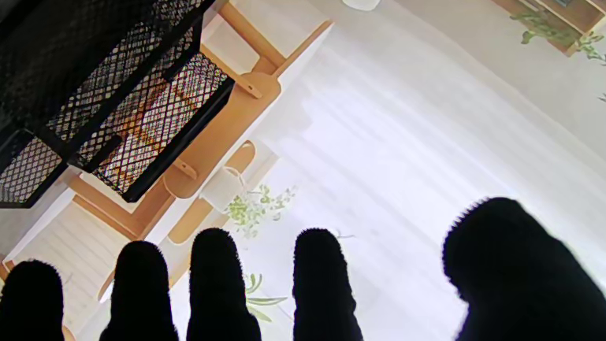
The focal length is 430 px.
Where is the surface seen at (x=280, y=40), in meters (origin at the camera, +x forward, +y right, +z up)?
(0.515, -0.029, 0.151)

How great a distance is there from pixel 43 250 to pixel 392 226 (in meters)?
0.408

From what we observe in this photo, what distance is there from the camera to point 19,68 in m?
0.202

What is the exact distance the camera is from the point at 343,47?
1.689 feet

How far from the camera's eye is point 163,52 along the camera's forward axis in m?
0.211

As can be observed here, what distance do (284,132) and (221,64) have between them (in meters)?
0.112

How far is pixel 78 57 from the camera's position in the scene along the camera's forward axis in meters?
0.229

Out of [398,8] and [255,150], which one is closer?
[255,150]

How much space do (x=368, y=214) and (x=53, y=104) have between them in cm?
33.8

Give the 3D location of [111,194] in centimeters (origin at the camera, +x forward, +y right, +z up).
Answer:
(48.8, -22.9, -2.8)

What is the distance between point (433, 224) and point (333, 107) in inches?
6.56

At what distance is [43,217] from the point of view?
0.473 meters

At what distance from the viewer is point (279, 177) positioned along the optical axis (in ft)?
1.584

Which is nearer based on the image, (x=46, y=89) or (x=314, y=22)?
(x=46, y=89)

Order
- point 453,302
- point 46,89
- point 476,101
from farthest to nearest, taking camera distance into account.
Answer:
1. point 476,101
2. point 453,302
3. point 46,89

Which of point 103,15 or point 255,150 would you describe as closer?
point 103,15

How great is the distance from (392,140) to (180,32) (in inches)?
12.81

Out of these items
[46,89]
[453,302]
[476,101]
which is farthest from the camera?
[476,101]

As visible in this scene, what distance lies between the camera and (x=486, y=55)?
0.519 metres

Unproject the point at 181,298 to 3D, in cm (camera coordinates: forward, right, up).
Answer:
(47.2, -14.0, -14.7)

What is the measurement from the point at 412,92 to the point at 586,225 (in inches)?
8.97

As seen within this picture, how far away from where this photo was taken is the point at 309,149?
1.604 feet

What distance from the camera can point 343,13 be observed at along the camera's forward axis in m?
0.524
